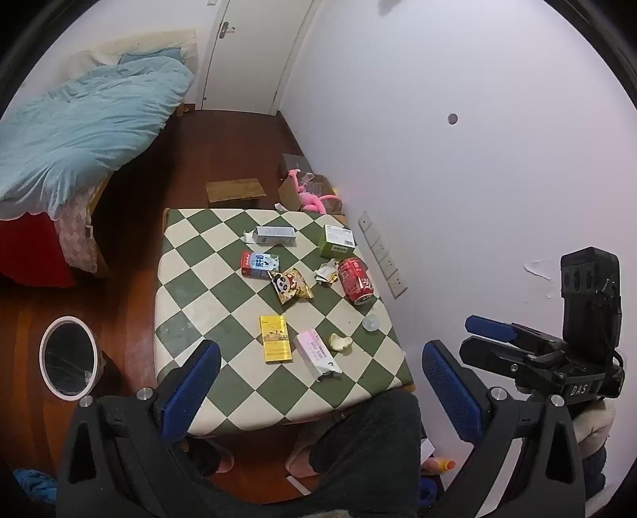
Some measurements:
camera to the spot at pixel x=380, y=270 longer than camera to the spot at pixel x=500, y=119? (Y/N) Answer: Y
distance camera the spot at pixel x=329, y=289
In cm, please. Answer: Maybe 60.0 cm.
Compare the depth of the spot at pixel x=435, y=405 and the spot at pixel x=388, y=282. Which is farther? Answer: The spot at pixel x=388, y=282 lies farther out.
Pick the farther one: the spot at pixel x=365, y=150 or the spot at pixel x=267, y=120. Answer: I think the spot at pixel x=267, y=120.
